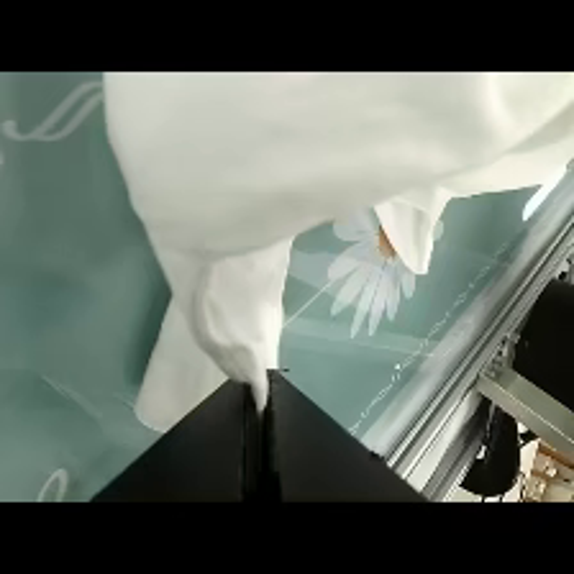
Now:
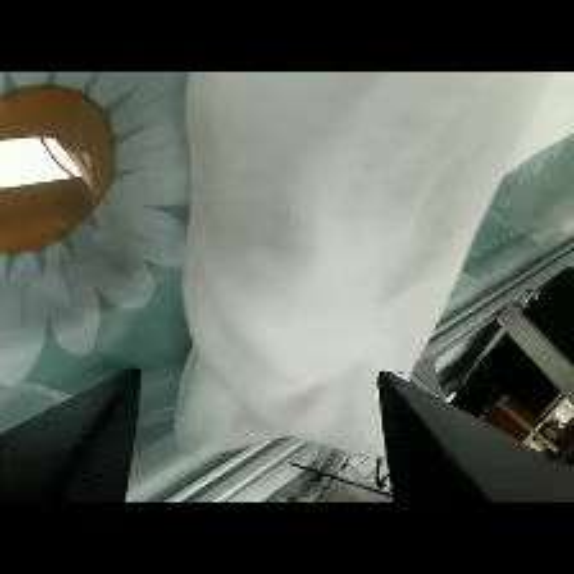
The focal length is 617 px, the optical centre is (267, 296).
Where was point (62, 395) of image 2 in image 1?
out of view
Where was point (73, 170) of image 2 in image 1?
out of view
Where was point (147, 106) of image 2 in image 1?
out of view
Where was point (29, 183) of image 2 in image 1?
out of view
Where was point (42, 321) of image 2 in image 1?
out of view
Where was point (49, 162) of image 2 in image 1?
out of view
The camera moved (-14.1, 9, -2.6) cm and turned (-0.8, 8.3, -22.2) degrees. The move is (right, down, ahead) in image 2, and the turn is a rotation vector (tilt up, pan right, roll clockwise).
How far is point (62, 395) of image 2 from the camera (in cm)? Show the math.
In image 1: out of view, so can't triangulate
Depth by eye ≈ 18.0 cm
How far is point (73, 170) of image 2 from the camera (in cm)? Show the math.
In image 1: out of view, so can't triangulate
Depth by eye ≈ 13.1 cm
